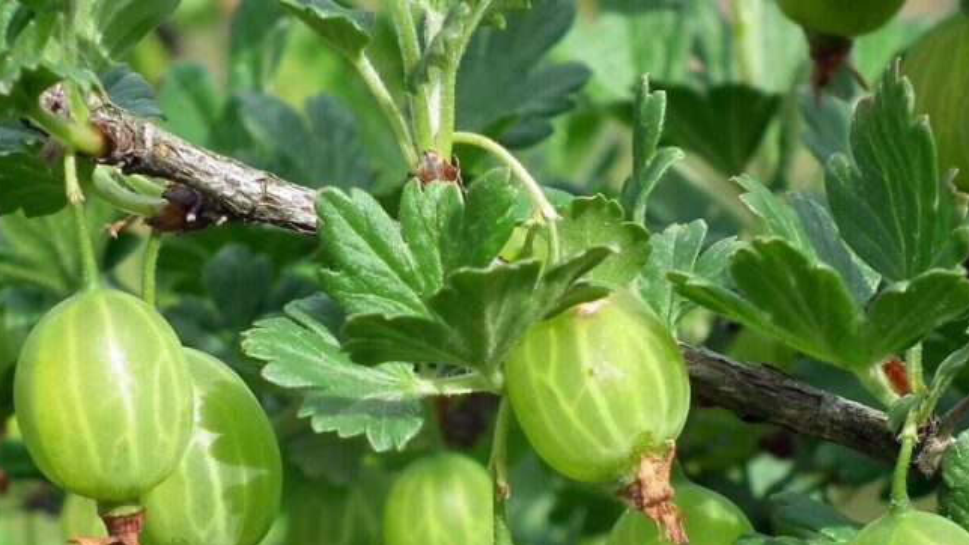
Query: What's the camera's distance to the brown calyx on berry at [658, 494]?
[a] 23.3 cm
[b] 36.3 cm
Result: [a]
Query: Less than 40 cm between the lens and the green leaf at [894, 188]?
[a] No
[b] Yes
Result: [b]
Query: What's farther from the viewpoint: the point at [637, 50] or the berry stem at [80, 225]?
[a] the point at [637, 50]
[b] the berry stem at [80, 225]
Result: [a]
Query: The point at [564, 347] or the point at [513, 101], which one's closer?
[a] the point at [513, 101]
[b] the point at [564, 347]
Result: [b]
